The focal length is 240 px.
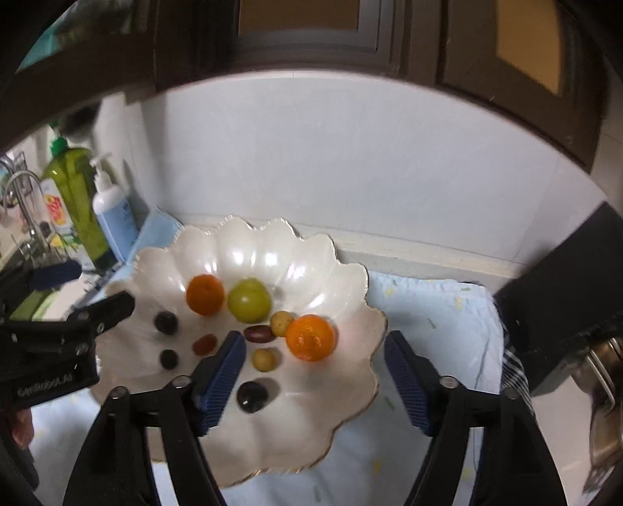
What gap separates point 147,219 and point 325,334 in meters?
0.32

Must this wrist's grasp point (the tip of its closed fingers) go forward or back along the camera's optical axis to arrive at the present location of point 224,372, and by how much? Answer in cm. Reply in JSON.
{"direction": "back", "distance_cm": 4.7}

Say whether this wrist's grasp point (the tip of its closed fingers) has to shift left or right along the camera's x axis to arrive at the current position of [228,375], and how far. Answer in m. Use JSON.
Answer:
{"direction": "left", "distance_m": 0.036}

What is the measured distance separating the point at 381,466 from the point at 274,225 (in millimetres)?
287

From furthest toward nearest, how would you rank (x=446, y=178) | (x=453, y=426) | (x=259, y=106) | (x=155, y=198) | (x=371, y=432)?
(x=155, y=198) > (x=446, y=178) > (x=259, y=106) > (x=371, y=432) > (x=453, y=426)

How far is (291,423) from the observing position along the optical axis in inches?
6.42

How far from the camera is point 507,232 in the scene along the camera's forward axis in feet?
0.83

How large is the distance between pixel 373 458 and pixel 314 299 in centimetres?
17.4

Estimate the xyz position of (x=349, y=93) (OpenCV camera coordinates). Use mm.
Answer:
(34, -171, 189)

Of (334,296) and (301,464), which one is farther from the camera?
(334,296)

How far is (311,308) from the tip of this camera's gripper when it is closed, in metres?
0.13

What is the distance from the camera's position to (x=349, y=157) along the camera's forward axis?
0.778 feet

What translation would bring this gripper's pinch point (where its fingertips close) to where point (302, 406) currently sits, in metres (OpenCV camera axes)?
(-0.012, 0.080, 0.049)

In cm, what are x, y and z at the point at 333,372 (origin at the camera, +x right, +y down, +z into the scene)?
(1.6, 9.0, 19.2)

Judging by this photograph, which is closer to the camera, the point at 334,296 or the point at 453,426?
the point at 453,426

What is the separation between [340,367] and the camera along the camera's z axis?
0.629 ft

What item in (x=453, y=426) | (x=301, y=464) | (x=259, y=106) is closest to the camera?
(x=453, y=426)

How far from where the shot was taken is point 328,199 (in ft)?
0.91

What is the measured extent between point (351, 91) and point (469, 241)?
0.788 ft

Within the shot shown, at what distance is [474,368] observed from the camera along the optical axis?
0.21m

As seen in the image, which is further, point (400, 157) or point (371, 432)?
point (400, 157)

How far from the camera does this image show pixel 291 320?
23.5cm

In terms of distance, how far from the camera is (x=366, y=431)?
0.576ft

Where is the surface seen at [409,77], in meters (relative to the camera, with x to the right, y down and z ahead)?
(0.116, -0.233, 0.208)

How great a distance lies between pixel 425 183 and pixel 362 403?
231mm

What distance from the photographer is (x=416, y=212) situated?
26.7 centimetres

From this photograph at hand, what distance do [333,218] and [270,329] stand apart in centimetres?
15.3
